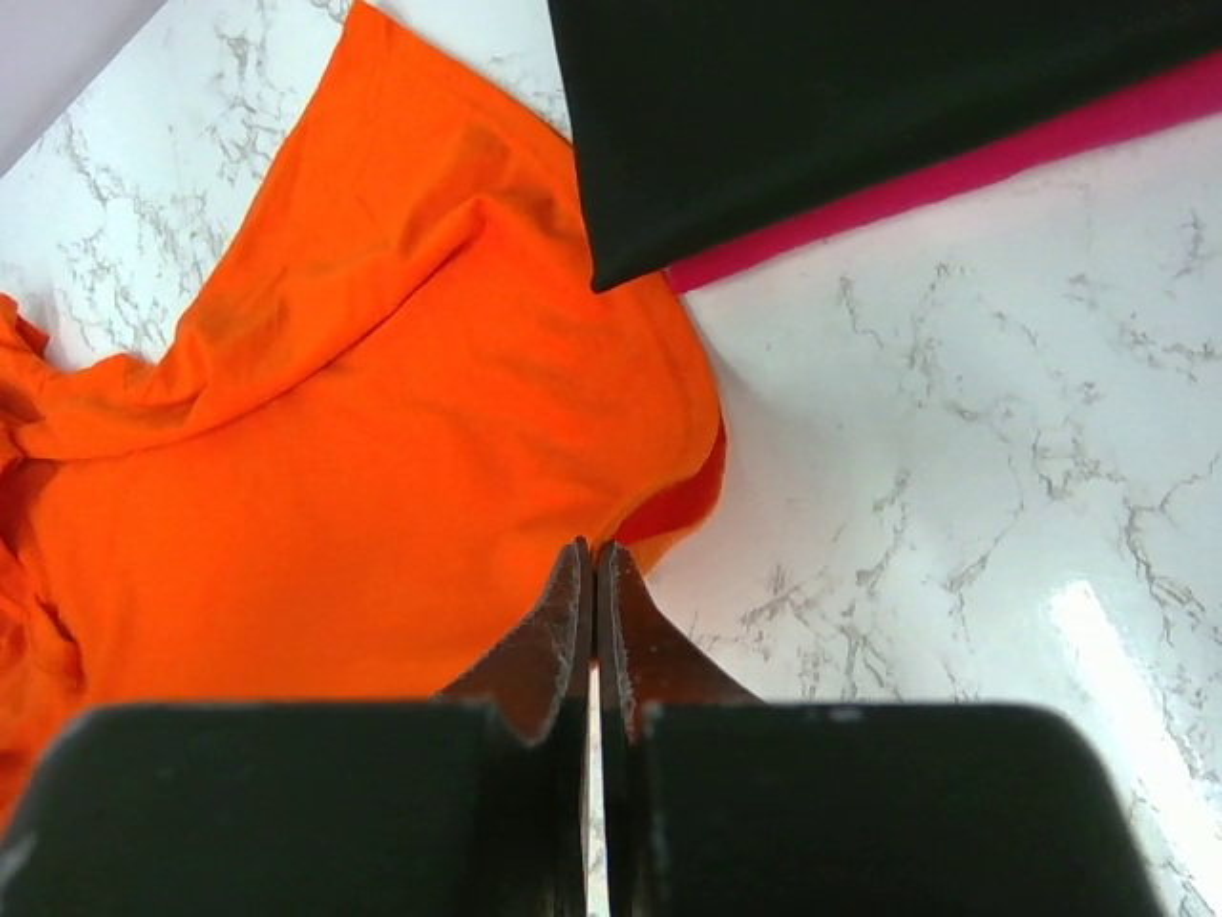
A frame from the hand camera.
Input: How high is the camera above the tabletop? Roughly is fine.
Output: It's 260 mm up.
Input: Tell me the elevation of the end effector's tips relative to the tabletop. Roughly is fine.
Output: I'd estimate 127 mm.
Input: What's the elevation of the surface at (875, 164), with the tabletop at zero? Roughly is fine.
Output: Its height is 47 mm.
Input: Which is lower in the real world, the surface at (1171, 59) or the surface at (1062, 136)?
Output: It's the surface at (1062, 136).
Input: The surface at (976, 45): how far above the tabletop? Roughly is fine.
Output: It's 52 mm up.
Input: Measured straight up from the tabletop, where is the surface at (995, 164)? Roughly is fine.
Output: It's 17 mm up.
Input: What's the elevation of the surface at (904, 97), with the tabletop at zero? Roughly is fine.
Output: It's 52 mm up.
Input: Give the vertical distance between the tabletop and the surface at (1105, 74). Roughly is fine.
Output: Its height is 46 mm.
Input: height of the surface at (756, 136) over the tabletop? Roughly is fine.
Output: It's 53 mm up.
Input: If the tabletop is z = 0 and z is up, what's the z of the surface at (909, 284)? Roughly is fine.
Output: It's 0 mm up.
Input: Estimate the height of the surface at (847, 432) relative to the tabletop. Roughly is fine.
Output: It's 0 mm up.
